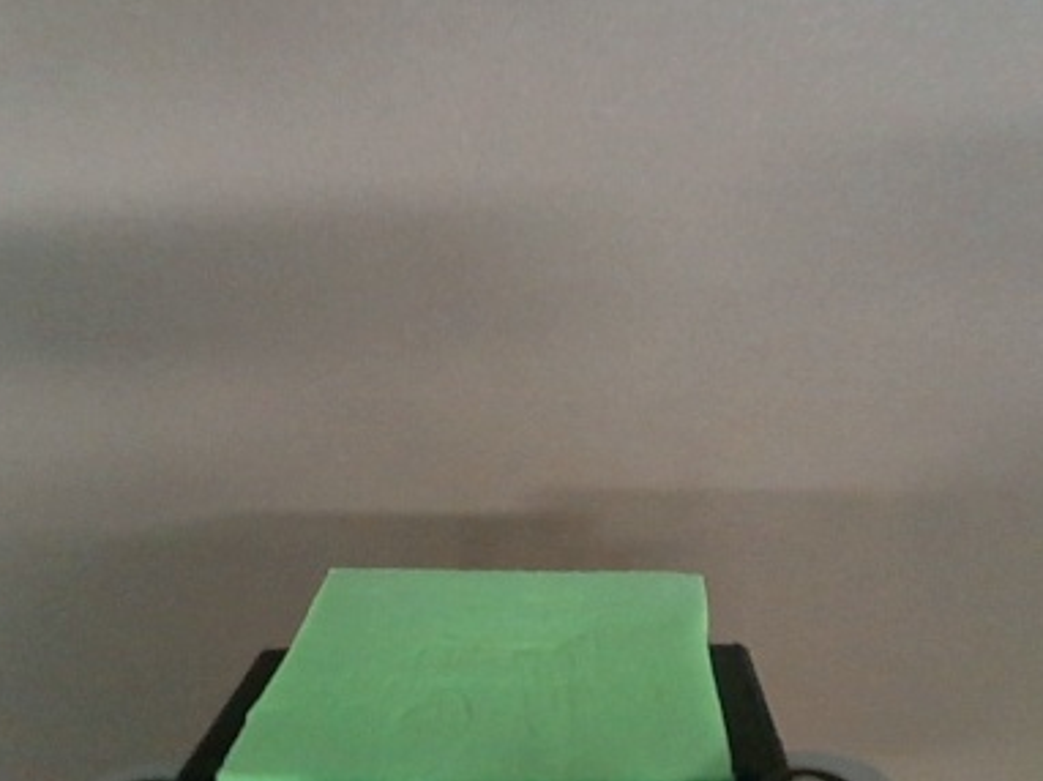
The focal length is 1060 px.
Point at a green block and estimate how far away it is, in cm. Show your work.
Pixel: (479, 765)
Endpoints: (225, 763), (727, 763)
Apparent span = 727 − 225 = 502 px
True span ≈ 5.8 cm
Distance from the camera = focal length × true span / apparent span = 1060 × 5.8 / 502 = 12.2 cm
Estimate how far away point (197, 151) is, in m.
0.203
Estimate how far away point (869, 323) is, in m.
0.213
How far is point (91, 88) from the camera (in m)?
0.199
